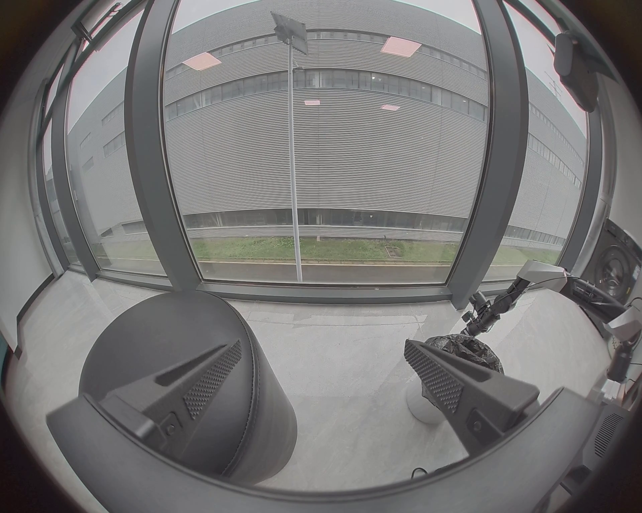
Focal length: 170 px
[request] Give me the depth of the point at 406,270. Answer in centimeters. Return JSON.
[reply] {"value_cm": 79}
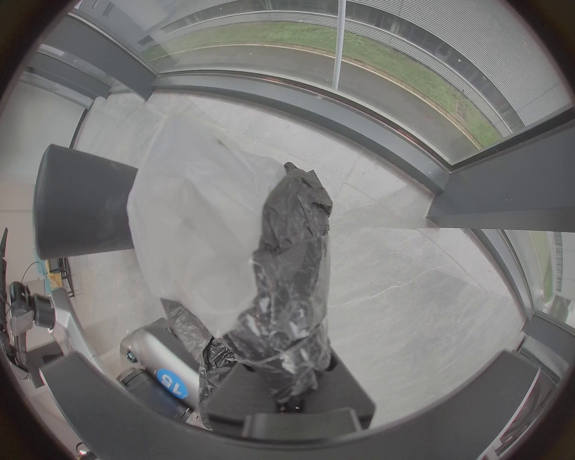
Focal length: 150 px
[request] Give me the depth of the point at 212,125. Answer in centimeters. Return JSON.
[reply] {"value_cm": 43}
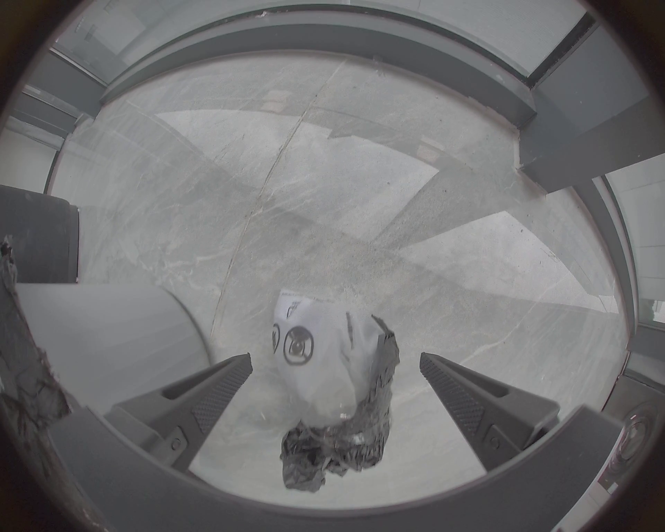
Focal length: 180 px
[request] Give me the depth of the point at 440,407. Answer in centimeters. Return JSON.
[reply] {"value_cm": 16}
